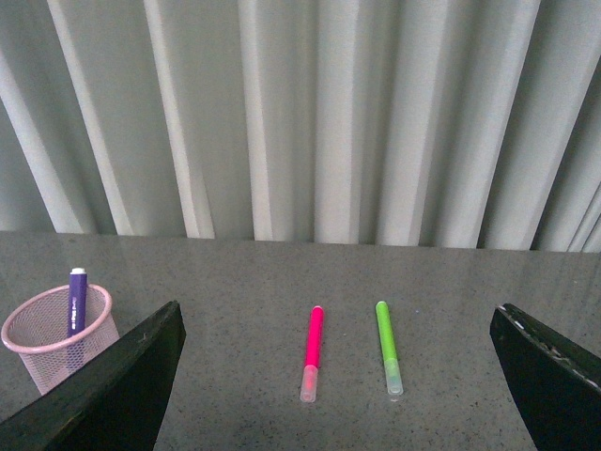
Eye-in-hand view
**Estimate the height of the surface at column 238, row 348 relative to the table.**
about 0 centimeters

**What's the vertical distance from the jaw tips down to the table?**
about 27 centimeters

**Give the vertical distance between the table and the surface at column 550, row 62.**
about 29 centimeters

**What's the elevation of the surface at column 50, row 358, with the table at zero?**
about 9 centimeters

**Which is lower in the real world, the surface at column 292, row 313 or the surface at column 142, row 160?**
the surface at column 292, row 313

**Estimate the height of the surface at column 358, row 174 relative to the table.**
about 13 centimeters

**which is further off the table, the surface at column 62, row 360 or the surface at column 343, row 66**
the surface at column 343, row 66

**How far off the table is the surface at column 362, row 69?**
about 28 centimeters

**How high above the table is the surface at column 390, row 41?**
about 32 centimeters

